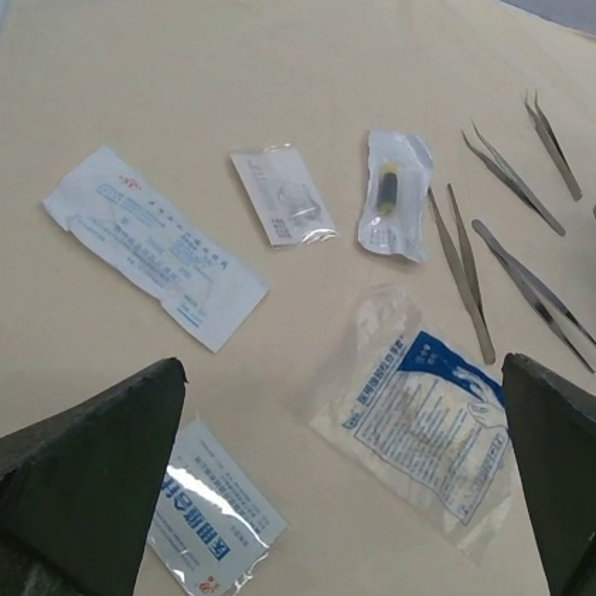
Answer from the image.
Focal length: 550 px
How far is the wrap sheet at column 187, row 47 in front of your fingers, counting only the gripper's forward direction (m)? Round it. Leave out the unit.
0.27

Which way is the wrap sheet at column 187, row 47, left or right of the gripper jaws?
left

